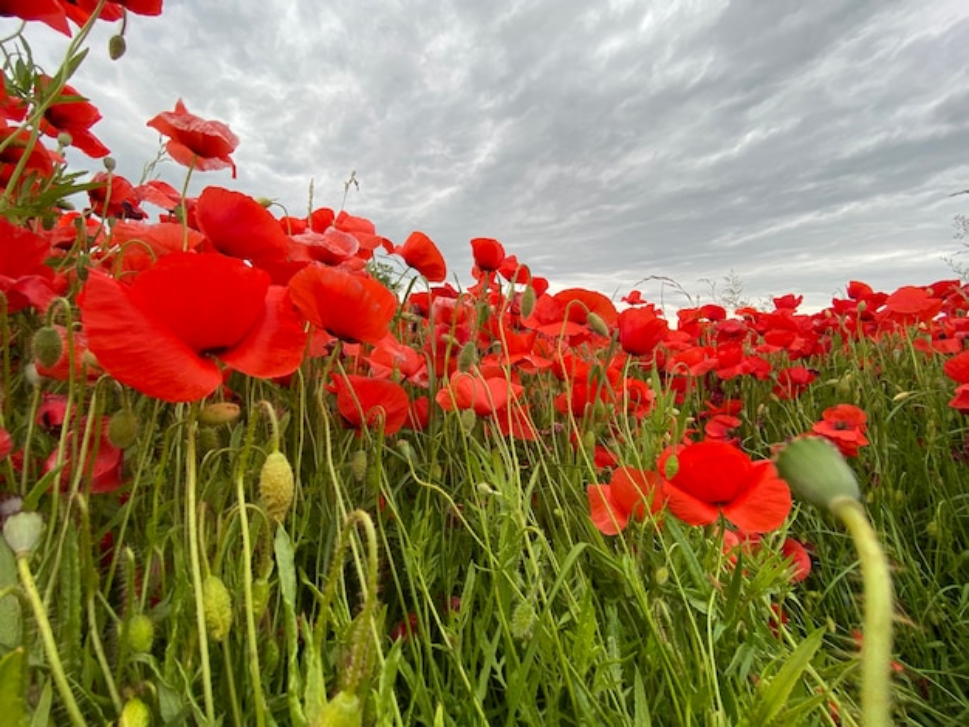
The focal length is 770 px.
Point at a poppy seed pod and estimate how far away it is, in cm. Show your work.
Position in the image: (816, 471)
Opposite edges: (782, 447), (859, 498)
Size in the image = √((859 − 782)² + (498 − 447)²) = 92 px
Actual size ≈ 1.8 cm
Depth = focal length × actual size ÷ size in the image = 770 × 1.8 ÷ 92 = 15.1 cm
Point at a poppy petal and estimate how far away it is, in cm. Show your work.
Position in the image: (141, 345)
Opposite edges: (81, 294), (202, 396)
Size in the image = √((202 − 81)² + (396 − 294)²) = 158 px
Actual size ≈ 4.9 cm
Depth = focal length × actual size ÷ size in the image = 770 × 4.9 ÷ 158 = 23.9 cm
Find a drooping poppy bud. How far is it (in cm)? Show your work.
Position in the image: (276, 486)
Opposite edges: (276, 450), (277, 522)
Size in the image = √((277 − 276)² + (522 − 450)²) = 72 px
Actual size ≈ 2.3 cm
Depth = focal length × actual size ÷ size in the image = 770 × 2.3 ÷ 72 = 24.6 cm
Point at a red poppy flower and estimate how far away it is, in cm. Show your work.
Position in the image: (191, 325)
Opposite edges: (84, 325), (302, 325)
Size in the image = 302 − 84 = 218 px
Actual size ≈ 7.0 cm
Depth = focal length × actual size ÷ size in the image = 770 × 7.0 ÷ 218 = 24.7 cm
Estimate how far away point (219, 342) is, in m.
0.264
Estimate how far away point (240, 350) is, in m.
0.268
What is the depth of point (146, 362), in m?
0.239
